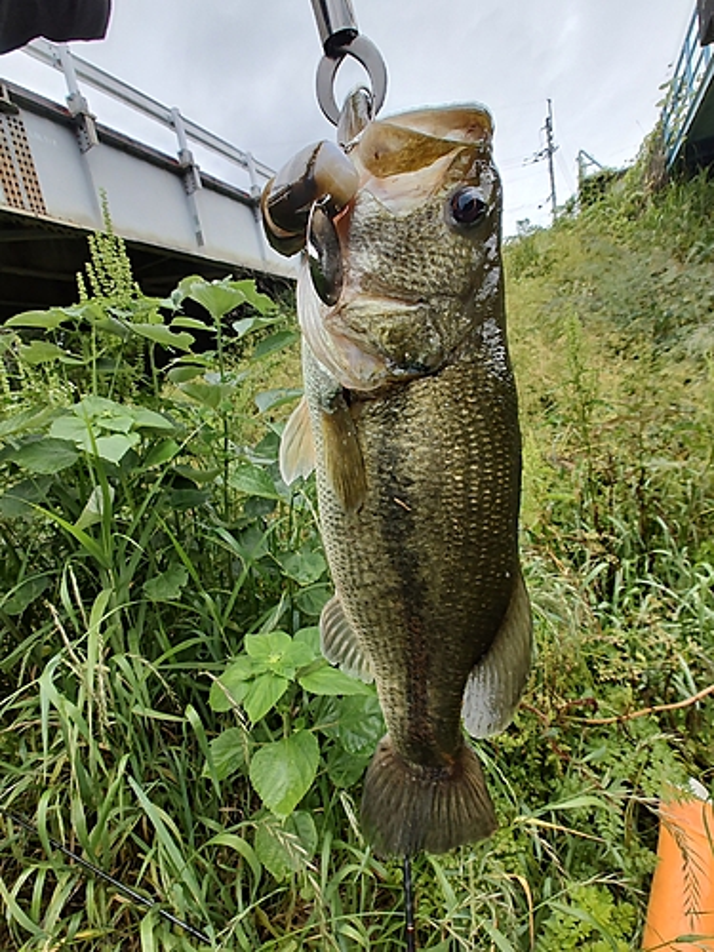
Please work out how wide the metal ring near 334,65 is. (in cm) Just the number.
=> 3.8
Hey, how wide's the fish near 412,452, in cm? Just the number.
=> 12.4
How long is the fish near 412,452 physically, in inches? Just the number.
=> 14.9
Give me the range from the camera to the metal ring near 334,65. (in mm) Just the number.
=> 337
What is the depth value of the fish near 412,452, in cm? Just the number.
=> 35.2
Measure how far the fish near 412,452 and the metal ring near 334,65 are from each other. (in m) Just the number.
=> 0.195
